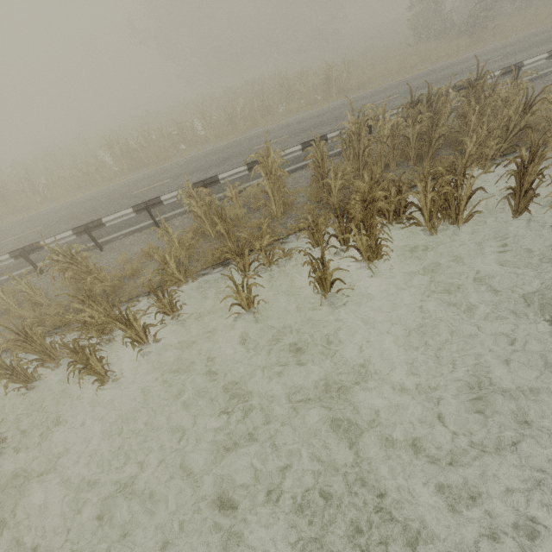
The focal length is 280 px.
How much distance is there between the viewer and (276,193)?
24.4 ft

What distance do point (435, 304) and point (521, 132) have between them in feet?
21.0

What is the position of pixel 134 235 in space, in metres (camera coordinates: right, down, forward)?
(-4.88, -1.41, 9.49)

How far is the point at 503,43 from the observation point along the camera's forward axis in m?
16.5

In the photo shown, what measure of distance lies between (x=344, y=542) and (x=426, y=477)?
1.27 m

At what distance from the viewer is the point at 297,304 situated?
6.30 metres

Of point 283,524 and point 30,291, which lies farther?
point 30,291

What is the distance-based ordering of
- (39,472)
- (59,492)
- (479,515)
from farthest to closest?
(39,472), (59,492), (479,515)

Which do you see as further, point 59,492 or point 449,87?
point 449,87

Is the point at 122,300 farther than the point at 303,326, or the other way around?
the point at 122,300

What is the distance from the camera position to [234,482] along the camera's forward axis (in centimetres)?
401

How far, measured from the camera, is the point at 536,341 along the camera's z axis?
4199 millimetres

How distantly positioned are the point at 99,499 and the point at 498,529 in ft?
17.6

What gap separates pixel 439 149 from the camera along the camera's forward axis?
7.75 m

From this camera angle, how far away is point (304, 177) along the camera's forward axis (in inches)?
379

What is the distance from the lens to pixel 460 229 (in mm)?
6172

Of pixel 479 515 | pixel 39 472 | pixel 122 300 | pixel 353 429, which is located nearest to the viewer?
pixel 479 515

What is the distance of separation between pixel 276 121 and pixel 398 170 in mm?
11647
